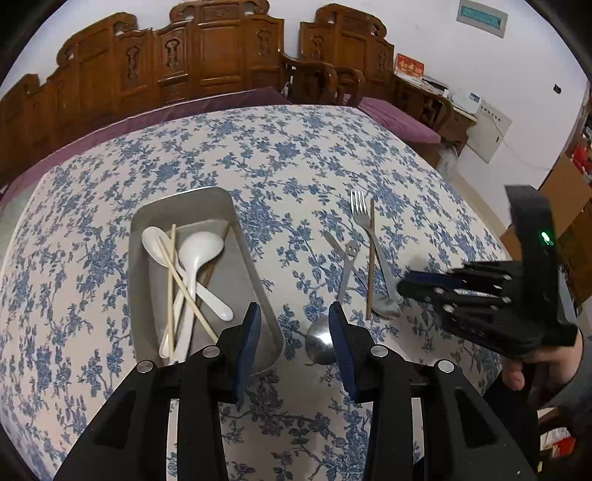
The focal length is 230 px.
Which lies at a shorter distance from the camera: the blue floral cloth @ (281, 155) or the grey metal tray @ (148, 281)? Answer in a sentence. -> Weighing the blue floral cloth @ (281, 155) against the grey metal tray @ (148, 281) for camera distance, the nearer is the grey metal tray.
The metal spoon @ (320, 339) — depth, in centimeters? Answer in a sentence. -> The metal spoon @ (320, 339) is at a depth of 21.7 centimeters.
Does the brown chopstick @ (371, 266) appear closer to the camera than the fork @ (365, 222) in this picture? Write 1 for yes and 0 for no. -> 1
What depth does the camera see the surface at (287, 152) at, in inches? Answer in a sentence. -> Relative to the camera, the surface at (287, 152) sits at a depth of 16.1 inches.
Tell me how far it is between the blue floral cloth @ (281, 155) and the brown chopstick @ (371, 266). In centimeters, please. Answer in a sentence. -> The vector from the blue floral cloth @ (281, 155) to the brown chopstick @ (371, 266) has a length of 26.5 centimeters.
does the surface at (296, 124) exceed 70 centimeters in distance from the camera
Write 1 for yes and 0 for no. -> 0
